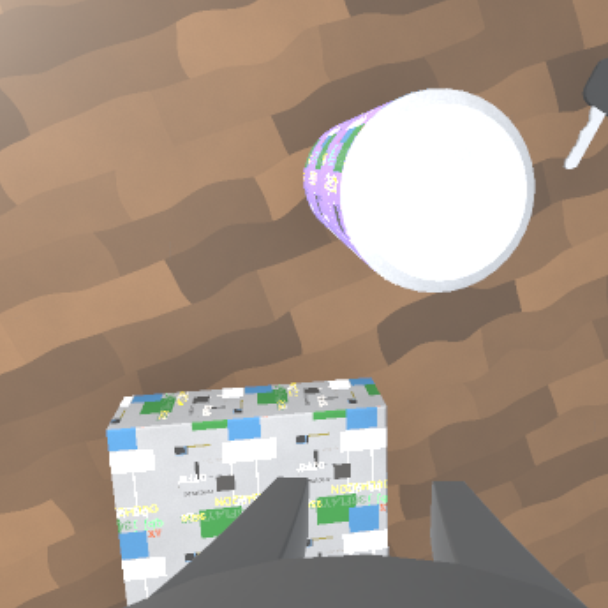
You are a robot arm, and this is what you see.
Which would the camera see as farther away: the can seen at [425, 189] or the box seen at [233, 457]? the box
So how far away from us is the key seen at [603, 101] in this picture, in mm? 284 mm
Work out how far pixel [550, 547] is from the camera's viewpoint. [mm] 340 mm
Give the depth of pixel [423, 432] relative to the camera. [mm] 318 mm
